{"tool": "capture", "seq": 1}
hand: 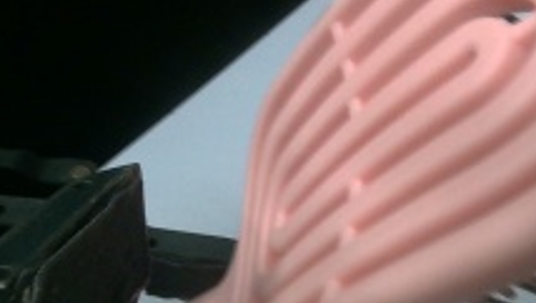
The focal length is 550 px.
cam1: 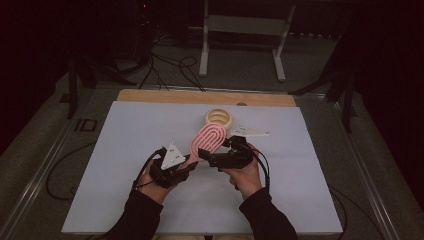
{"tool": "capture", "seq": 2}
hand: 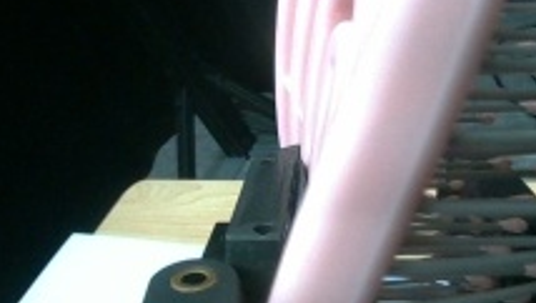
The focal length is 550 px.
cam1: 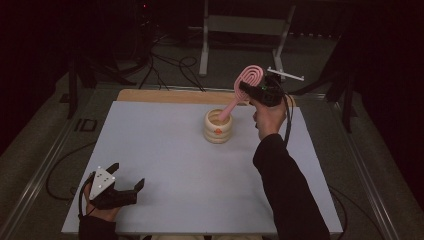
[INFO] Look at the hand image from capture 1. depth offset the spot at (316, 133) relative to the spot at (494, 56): 3.0 cm
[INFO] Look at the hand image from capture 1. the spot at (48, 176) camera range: 15.7 cm
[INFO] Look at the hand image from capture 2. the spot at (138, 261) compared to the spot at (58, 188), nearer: the spot at (138, 261)
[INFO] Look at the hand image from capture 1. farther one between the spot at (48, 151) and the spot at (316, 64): the spot at (48, 151)
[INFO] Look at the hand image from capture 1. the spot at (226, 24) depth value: 122.9 cm
